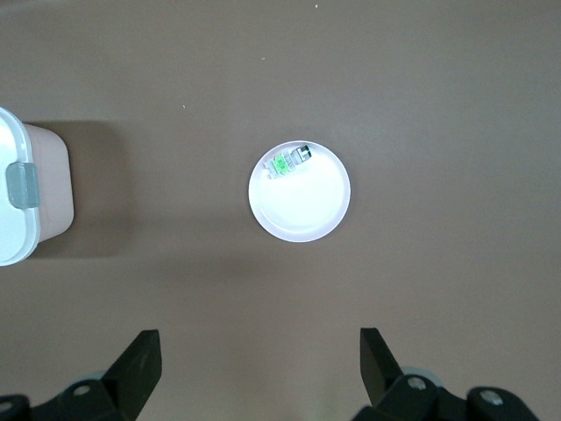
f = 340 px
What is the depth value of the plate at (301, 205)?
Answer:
around 63.5 cm
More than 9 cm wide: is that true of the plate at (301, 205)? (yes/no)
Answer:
yes
